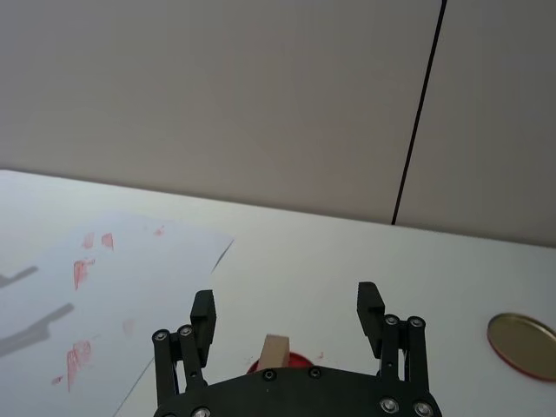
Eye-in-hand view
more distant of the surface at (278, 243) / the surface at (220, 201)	the surface at (220, 201)
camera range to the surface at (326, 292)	14.1 inches
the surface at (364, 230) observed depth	17.4 inches
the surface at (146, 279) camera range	14.6 inches
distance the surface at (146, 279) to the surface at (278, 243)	6.1 inches
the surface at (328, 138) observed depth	16.3 inches
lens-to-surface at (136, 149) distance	19.4 inches
